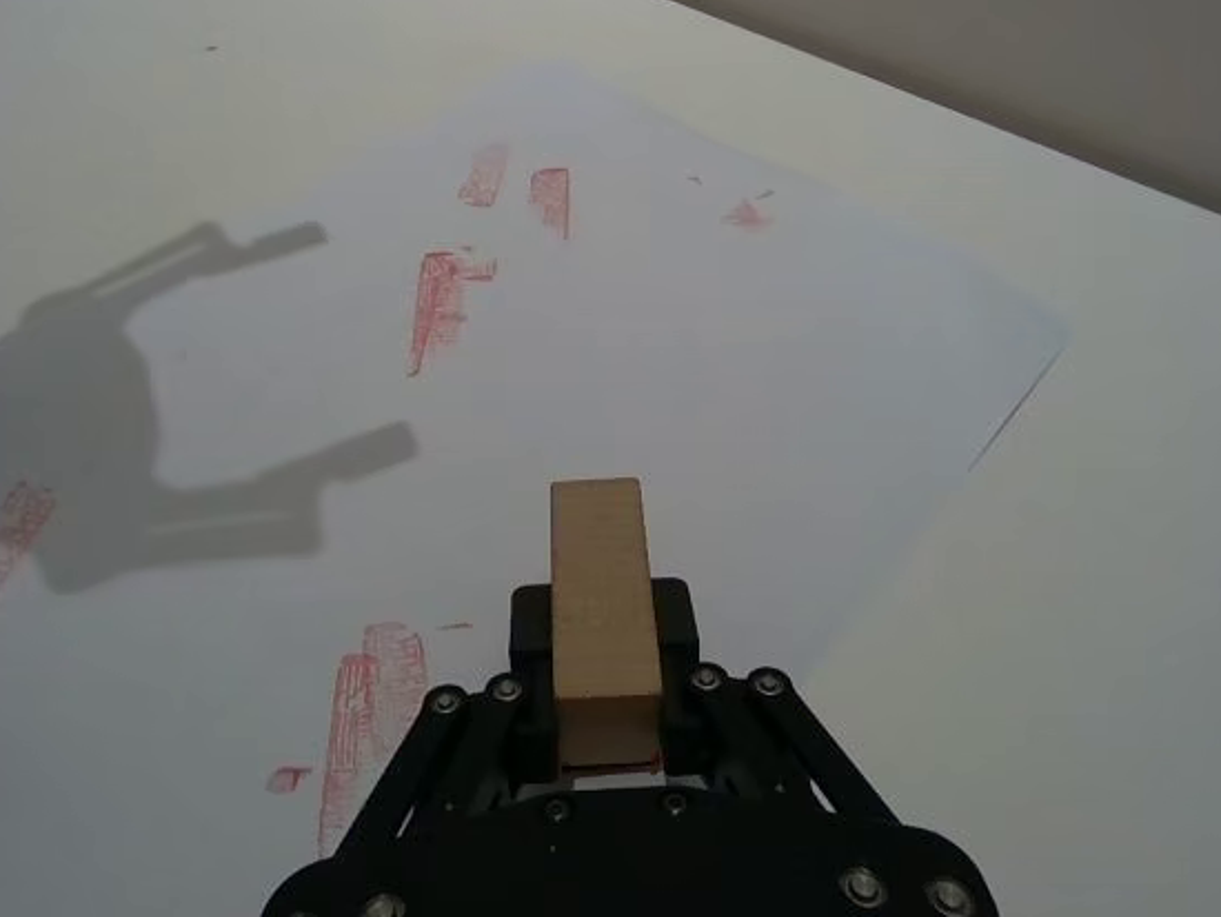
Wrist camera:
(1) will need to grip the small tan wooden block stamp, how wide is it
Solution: 0.7in
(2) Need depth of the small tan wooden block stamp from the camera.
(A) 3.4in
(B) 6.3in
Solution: (B)
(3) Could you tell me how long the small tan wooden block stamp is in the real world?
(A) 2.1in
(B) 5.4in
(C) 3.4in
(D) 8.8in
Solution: (A)
